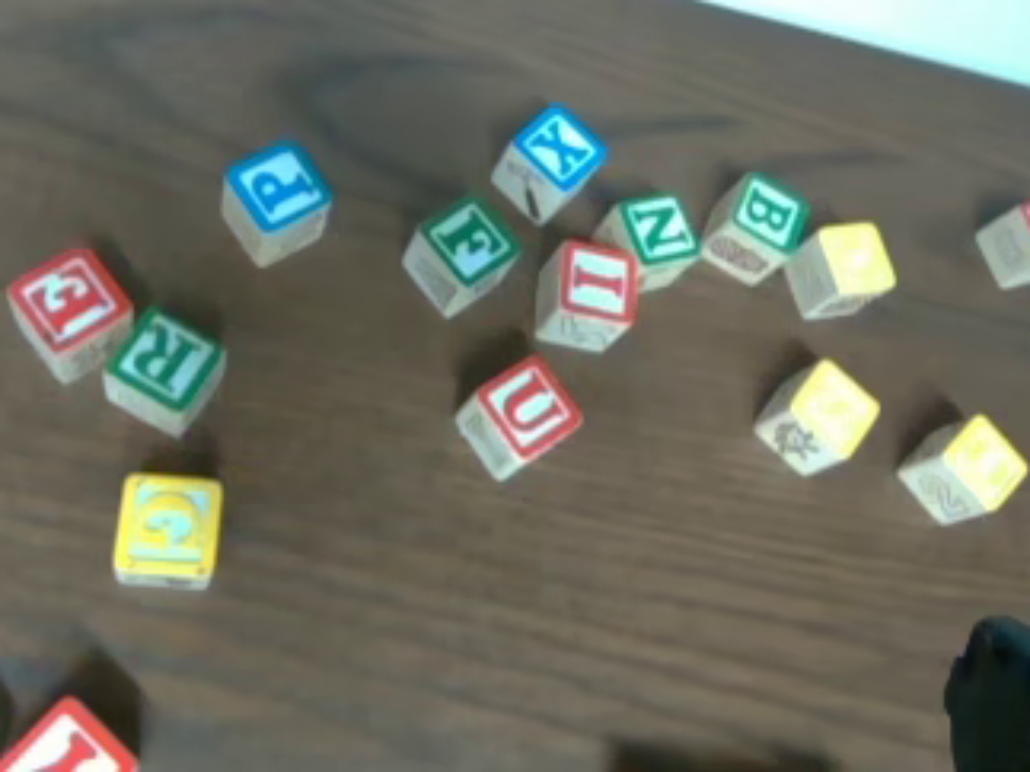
> Suppose the image is rotated 180 degrees. Which of the yellow block at pixel <980, 457> or the blue-lettered block at pixel <272, 196> would end up nearer the top edge?
the yellow block
> If fog creeps into the image from the bottom edge, which of the yellow block at pixel <980, 457> or the blue-lettered block at pixel <272, 196> is swallowed first?
the yellow block
> On a mirror-reversed display of this view, which side of the yellow block at pixel <980, 457> would the blue-lettered block at pixel <272, 196> show up on, right or left?
right
> Want the blue-lettered block at pixel <272, 196> closer to the image centre? Push it from which side, right or left?
left
> If you widened the canvas to add room next to the yellow cube at pixel <167, 547> on the side away from the yellow block at pixel <980, 457>, which edge would you extend, right or left?
left
